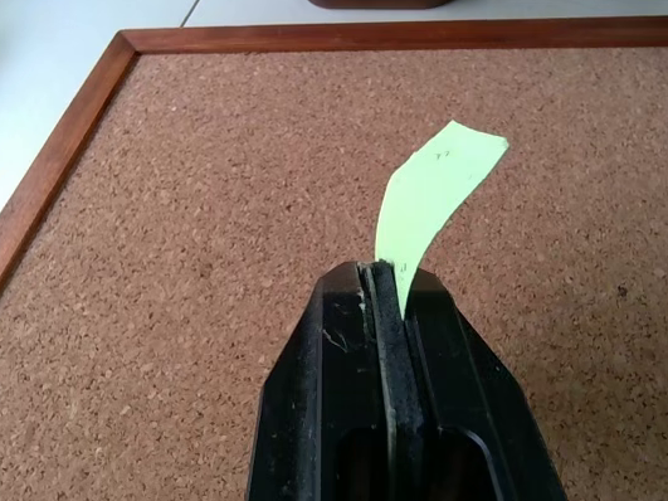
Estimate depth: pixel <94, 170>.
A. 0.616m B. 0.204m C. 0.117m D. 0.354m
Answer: B. 0.204m
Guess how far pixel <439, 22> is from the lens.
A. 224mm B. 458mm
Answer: A. 224mm
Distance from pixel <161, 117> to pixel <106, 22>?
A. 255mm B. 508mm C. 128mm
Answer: C. 128mm
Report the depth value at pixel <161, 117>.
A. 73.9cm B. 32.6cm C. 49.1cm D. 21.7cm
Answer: D. 21.7cm
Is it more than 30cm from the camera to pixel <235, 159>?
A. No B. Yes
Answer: A. No
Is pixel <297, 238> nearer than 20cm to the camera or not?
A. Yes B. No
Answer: A. Yes
